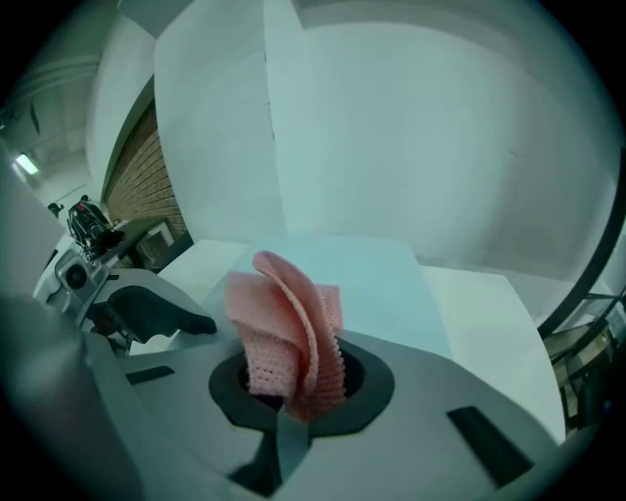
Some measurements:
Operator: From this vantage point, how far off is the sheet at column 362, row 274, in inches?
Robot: roughly 6.6 inches
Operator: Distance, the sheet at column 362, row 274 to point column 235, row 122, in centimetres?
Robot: roughly 32.0 centimetres
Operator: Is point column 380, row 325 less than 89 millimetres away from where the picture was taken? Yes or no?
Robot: no
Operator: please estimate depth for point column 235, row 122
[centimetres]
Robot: roughly 19.5 centimetres
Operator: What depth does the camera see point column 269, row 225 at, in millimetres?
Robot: roughly 303 millimetres
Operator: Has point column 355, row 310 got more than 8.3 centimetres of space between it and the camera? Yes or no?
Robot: yes
